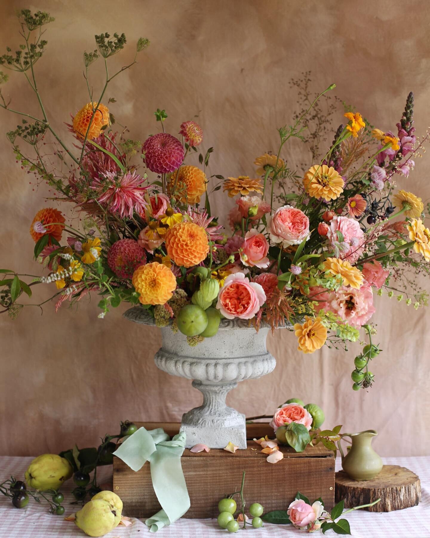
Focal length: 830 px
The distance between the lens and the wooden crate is 158 centimeters.
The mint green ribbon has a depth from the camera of 156 centimeters.
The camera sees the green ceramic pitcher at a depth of 166 centimeters.
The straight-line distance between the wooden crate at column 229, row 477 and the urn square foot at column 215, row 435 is 8 centimeters.
